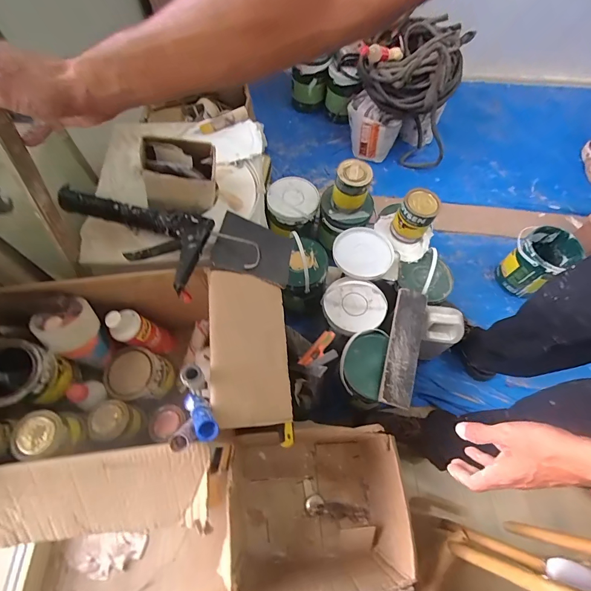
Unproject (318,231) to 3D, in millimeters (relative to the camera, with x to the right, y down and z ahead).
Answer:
(94, -264, 1401)

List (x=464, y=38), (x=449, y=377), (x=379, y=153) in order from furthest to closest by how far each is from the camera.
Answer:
(x=379, y=153) > (x=464, y=38) > (x=449, y=377)

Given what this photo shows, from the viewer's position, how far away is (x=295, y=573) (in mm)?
781

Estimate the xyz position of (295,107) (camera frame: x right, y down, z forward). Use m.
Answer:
(-0.001, -0.898, 1.616)

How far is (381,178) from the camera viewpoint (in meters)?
1.458

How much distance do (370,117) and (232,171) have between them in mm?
939

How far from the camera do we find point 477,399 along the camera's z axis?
1.026 meters

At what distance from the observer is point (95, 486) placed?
490 mm

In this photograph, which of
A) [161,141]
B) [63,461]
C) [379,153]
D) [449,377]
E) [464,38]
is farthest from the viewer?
[379,153]

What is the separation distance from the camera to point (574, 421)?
1.461 feet

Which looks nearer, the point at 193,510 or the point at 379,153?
the point at 193,510

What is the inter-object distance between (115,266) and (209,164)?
27.4 centimetres

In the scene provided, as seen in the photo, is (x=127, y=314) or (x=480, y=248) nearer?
(x=127, y=314)

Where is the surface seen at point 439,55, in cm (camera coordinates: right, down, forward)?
(51.6, -85.8, 121.0)

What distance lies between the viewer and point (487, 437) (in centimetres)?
37.2

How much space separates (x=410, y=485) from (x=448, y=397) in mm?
277

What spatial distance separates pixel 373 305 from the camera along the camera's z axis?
937mm

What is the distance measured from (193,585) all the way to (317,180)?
1403mm

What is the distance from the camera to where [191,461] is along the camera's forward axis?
19.44 inches

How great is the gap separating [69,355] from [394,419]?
0.801 meters

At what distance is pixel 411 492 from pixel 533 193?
1.321m

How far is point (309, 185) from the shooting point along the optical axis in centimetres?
117.4

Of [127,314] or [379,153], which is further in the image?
[379,153]
